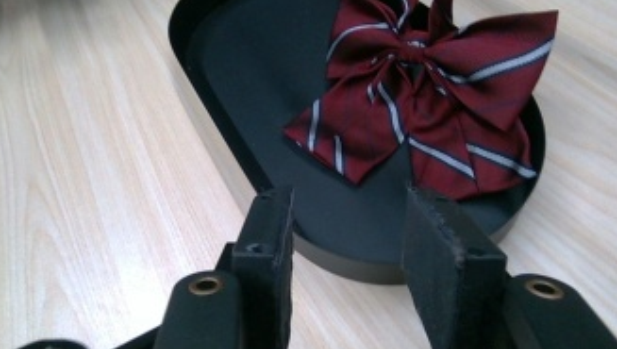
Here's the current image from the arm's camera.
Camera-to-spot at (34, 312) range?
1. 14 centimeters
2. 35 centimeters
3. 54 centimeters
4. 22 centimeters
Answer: 4
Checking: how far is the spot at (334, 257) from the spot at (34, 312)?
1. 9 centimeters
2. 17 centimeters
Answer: 2
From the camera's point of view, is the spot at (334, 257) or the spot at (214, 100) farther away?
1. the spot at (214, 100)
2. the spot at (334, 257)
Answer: 1
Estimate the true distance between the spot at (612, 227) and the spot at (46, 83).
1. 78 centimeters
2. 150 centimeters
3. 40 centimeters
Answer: 3
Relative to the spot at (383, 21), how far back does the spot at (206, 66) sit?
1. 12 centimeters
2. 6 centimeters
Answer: 2
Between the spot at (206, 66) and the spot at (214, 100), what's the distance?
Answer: 4 centimeters
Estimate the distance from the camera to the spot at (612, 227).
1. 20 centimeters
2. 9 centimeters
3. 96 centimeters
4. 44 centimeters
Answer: 1
